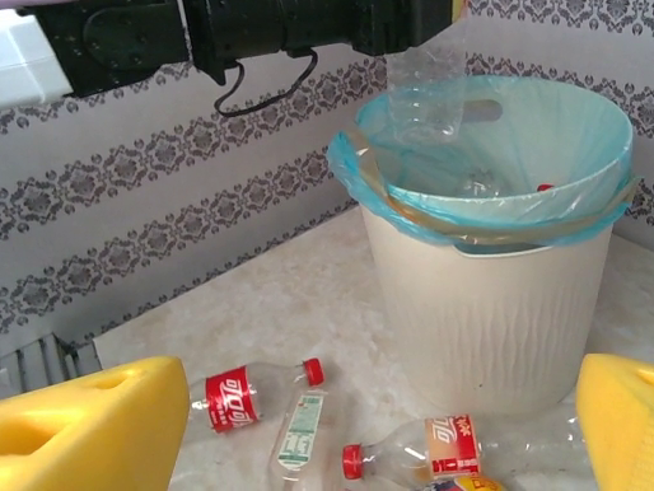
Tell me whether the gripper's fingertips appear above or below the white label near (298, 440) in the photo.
The gripper's fingertips appear above the white label near (298, 440) in the photo.
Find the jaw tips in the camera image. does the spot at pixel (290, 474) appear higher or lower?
In the camera image, the spot at pixel (290, 474) appears lower than the jaw tips.
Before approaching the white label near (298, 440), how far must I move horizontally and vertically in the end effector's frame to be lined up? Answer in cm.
The alignment correction needed for the white label near (298, 440) in the end effector's frame is 7.8 centimetres to the left and 35.3 centimetres down.
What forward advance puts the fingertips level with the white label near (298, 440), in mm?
Estimated 259 millimetres.
